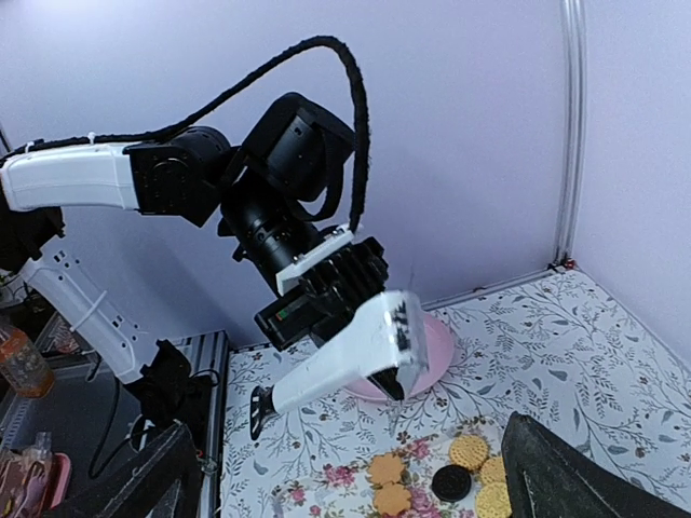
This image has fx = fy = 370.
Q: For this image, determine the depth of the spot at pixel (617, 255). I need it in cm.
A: ~55.9 cm.
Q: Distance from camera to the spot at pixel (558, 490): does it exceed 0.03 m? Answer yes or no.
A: Yes.
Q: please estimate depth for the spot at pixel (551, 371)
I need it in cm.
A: ~47.0 cm.
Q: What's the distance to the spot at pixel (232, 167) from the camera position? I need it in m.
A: ~0.263 m.
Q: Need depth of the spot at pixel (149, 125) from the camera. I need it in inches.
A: ~18.7 in.
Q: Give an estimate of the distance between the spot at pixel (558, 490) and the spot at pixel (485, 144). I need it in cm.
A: ~60.8 cm.
